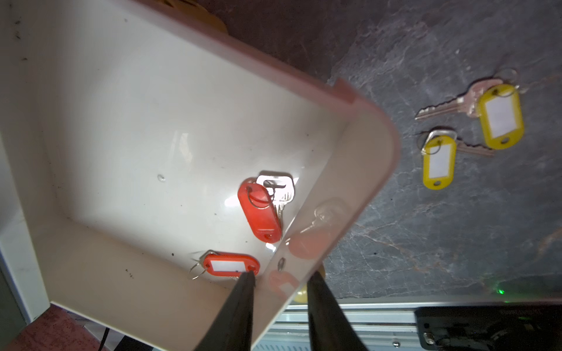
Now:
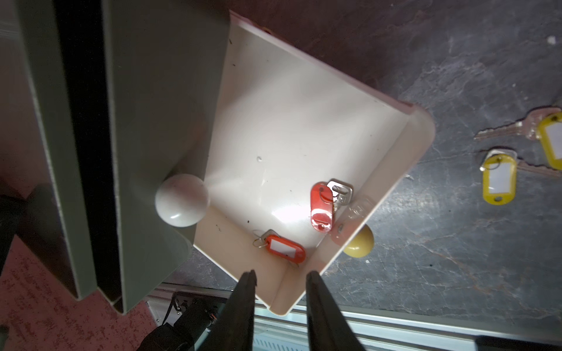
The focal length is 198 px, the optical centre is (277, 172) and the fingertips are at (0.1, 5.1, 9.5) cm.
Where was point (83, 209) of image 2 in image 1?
out of view
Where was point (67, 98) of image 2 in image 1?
out of view
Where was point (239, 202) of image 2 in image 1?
[154, 232]
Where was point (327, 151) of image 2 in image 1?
[248, 150]
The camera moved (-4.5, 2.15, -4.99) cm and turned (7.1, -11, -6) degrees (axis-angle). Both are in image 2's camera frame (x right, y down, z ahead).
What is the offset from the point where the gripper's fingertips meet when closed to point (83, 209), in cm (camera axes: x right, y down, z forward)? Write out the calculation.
In image 1: out of view, so can't triangulate
Estimated depth ≈ 10.8 cm
Right of the camera = (x − centre x) × depth / focal length = (83 − 277) × 10.8 / 198 = -10.6 cm
Down from the camera = (y − centre y) × depth / focal length = (209 − 172) × 10.8 / 198 = 2.0 cm
Offset = (right, down, depth) − fingertips = (-10.6, 2.0, 10.8) − (0.1, 5.1, 9.5) = (-10.7, -3.1, 1.3) cm
Between the fingers? no
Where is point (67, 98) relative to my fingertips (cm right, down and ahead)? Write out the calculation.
In image 1: out of view, so can't triangulate
Estimated depth ≈ 8.1 cm
Right of the camera ≈ -8.7 cm
Down from the camera ≈ -2.8 cm
Offset = (right, down, depth) − fingertips = (-8.7, -2.8, 8.1) − (0.1, 5.1, 9.5) = (-8.8, -7.9, -1.4) cm
Between the fingers? no
